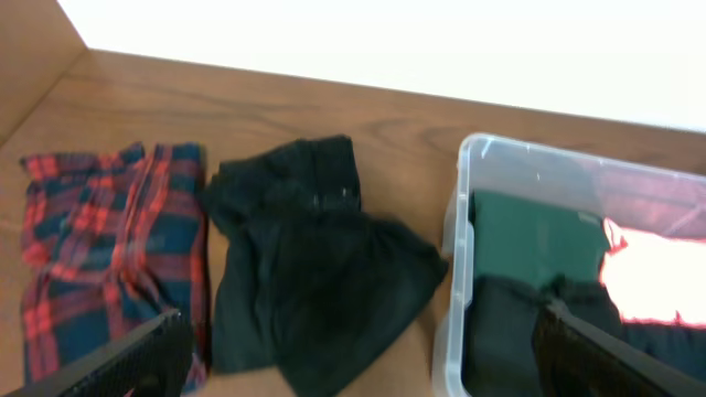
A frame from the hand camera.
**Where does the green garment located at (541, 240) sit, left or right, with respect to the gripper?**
right

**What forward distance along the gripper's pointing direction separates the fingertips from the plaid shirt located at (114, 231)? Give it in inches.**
11.0 inches

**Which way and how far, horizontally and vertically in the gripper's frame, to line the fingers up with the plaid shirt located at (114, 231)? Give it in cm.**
left by 27.7 centimeters, down by 14.0 centimeters

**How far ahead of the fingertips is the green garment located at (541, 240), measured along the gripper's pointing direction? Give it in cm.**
26.9 centimeters

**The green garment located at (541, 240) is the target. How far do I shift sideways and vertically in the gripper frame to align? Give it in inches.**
right by 8.2 inches, down by 5.7 inches

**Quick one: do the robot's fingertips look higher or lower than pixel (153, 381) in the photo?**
higher

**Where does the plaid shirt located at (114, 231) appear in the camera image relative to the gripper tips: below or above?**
above

